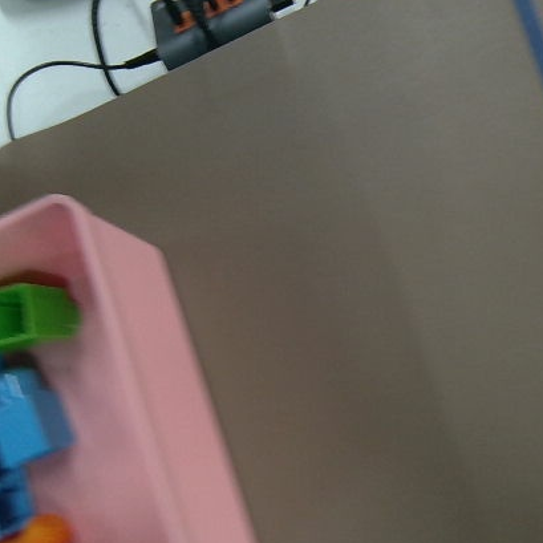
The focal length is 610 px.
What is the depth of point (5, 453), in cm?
38.4
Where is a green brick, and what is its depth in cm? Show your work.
Pixel: (17, 316)
Edges: (2, 287), (11, 349)
Apparent size = sqrt((11 - 2)^2 + (349 - 287)^2) = 63 px
Actual size: about 3.9 cm
Depth = focal length * actual size / apparent size = 610 * 3.9 / 63 = 37.8 cm
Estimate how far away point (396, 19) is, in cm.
37.0
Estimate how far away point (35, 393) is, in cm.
39.2
